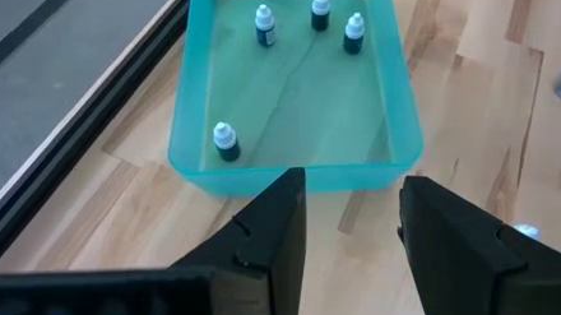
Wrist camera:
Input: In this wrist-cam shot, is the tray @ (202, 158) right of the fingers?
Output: no
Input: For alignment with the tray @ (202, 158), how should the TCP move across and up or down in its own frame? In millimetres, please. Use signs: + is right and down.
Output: -116, 104
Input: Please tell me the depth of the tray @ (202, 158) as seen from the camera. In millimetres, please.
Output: 364
